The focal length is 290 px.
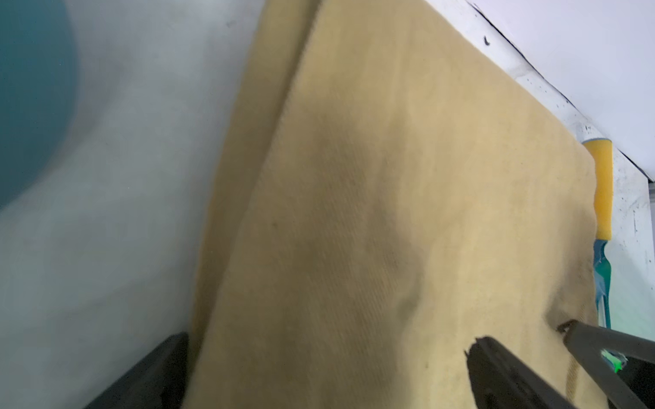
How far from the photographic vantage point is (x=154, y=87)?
4.02 inches

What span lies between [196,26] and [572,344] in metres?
0.266

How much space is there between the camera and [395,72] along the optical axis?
0.107 meters

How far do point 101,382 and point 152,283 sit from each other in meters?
0.028

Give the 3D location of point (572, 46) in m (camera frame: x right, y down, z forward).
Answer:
(0.214, -0.129, 0.238)

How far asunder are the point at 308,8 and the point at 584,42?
0.886 ft

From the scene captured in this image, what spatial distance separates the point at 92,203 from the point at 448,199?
130mm

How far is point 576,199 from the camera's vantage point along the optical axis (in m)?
0.205

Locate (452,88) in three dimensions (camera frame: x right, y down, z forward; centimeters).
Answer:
(5.7, -4.9, 12.7)

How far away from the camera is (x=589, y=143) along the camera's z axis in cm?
30.9

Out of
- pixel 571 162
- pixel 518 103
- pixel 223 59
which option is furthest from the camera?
pixel 571 162

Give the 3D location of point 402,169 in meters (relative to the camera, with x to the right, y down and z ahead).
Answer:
(0.029, -0.012, 0.108)

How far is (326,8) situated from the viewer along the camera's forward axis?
0.097 m

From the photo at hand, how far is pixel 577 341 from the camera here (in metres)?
0.184

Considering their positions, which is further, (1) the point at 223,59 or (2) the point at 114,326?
(1) the point at 223,59

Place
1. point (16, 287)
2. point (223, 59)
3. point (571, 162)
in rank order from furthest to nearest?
point (571, 162) > point (223, 59) > point (16, 287)

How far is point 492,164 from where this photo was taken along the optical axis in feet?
0.479

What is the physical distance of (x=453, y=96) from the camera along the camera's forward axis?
12.7cm

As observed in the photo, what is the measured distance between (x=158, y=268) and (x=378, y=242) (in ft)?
0.245

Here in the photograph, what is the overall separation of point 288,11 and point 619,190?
0.507 m

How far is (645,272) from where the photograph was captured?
1.374 ft

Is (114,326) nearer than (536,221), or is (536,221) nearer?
(114,326)

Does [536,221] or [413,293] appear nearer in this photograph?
[413,293]
